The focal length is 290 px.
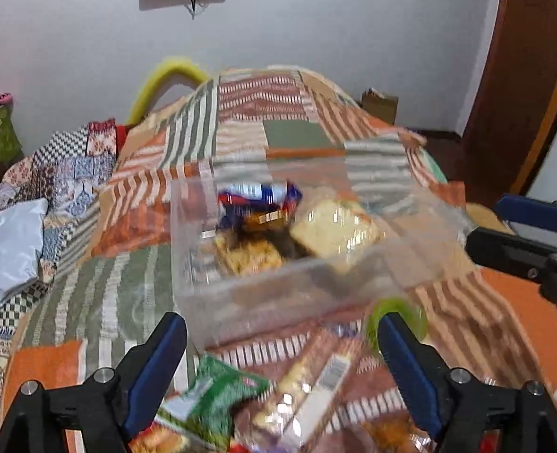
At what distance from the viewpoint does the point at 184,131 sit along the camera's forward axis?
521 mm

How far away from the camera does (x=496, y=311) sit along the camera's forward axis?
9.25 inches

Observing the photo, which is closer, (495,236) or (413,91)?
(495,236)

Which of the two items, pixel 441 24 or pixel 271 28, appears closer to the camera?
pixel 271 28

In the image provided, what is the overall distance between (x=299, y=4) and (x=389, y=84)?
0.800 meters

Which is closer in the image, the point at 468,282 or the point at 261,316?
the point at 261,316

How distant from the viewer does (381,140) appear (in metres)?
0.447

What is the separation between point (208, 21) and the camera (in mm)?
1140

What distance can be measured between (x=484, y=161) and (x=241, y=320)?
2.343m

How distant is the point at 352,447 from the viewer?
15.3 cm

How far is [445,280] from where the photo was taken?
0.911ft

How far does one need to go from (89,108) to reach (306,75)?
1239 millimetres

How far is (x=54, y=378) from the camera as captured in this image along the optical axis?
16.9 centimetres

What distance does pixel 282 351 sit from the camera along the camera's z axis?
0.712 feet

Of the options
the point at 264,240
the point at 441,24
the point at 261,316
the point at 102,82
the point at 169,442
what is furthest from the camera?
the point at 441,24

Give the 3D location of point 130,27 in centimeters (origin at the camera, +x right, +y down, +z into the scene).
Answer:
(-71.8, -97.6, 102.8)

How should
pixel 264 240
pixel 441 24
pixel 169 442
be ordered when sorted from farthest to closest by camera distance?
pixel 441 24 > pixel 264 240 > pixel 169 442

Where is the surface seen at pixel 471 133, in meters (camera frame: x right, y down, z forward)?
(1.556, -0.775, 1.895)

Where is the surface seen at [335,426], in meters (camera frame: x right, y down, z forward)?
(0.040, 0.141, 0.167)

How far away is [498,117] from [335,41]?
132.6 cm

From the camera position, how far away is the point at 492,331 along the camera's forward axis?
21.8cm

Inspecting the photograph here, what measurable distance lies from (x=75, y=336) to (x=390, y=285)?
0.299 meters

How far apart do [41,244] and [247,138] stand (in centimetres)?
51.8
